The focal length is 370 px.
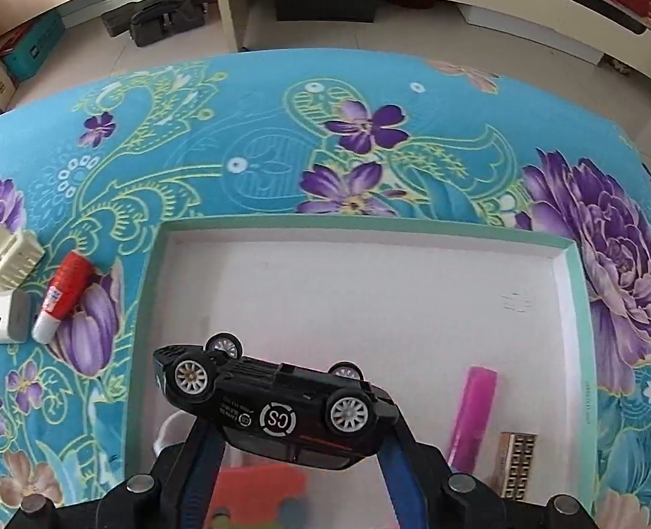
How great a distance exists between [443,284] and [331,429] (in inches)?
6.80

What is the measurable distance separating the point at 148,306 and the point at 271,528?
0.151m

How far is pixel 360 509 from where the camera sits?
18.3 cm

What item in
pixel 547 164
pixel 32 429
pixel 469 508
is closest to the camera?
pixel 469 508

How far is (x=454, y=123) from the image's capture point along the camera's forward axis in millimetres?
289

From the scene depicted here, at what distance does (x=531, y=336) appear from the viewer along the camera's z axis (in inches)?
8.86

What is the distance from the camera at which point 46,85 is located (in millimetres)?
966

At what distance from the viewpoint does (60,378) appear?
21.1 centimetres

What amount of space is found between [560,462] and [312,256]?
227mm

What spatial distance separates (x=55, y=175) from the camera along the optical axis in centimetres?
27.3

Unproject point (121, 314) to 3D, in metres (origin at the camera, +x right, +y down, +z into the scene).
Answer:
(-0.144, 0.032, 0.232)

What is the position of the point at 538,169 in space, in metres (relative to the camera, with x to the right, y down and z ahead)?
(0.184, -0.088, 0.276)

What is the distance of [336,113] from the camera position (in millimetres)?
290

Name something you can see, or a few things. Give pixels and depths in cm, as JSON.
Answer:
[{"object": "magenta stick", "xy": [476, 411], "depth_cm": 19.7}, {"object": "black toy car", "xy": [274, 411], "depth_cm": 8.7}]

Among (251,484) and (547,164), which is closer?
(251,484)

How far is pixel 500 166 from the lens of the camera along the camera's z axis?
275 mm

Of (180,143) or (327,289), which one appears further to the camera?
(180,143)

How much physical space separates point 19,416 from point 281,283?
23.4 cm
